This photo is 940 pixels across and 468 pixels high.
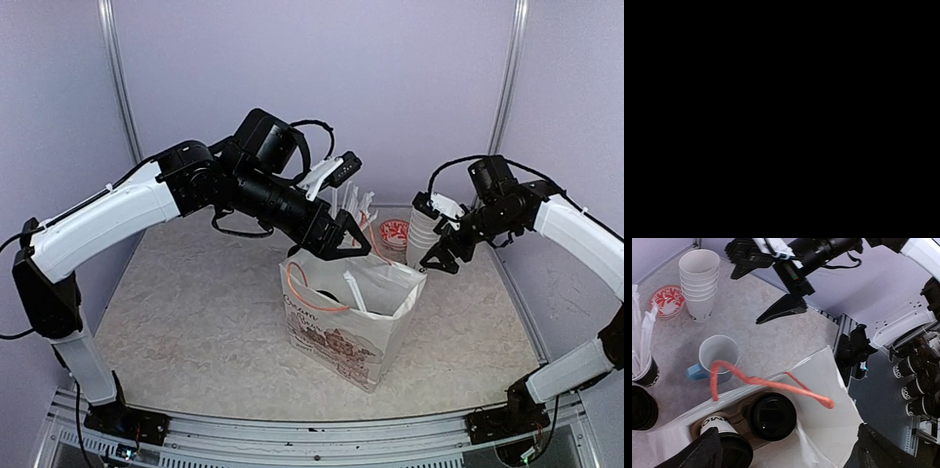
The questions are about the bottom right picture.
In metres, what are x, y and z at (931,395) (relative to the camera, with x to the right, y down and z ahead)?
(0.597, 0.173, 0.504)

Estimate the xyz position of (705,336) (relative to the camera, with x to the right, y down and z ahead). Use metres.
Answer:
(-0.220, -0.045, 0.423)

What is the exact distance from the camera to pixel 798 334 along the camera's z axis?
54.0 centimetres

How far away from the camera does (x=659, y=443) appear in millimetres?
271

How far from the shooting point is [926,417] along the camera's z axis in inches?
23.98

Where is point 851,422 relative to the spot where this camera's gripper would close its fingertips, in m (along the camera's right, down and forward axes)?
(0.082, 0.038, 0.101)

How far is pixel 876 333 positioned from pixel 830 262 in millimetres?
309

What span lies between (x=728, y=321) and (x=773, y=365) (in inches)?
7.20

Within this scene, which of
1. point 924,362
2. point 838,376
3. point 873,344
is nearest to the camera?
point 838,376

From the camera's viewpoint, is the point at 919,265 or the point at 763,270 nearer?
the point at 919,265

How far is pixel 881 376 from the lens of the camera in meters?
0.603

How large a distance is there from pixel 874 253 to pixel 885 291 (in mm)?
157

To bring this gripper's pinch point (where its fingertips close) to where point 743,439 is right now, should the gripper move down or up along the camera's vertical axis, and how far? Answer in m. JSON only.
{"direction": "down", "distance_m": 0.082}

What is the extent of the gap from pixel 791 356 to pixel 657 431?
0.414m

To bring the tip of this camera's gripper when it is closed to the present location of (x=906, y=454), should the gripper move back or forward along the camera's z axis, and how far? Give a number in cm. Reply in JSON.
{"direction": "back", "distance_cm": 4.1}

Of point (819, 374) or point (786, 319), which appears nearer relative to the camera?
point (819, 374)

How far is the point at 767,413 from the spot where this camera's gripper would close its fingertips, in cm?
19.0

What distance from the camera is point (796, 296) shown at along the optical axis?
8.64 inches

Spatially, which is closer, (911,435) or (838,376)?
(838,376)

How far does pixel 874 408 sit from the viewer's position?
52.4cm

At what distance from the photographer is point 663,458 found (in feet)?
0.853

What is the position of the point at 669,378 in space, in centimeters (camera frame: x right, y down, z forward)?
(-28.4, 6.2, 34.4)

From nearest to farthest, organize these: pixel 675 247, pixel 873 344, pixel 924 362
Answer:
pixel 873 344
pixel 675 247
pixel 924 362

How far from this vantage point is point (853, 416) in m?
0.189

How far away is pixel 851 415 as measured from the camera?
19.2cm

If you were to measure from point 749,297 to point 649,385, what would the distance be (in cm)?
39.8

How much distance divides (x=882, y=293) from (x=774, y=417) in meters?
0.564
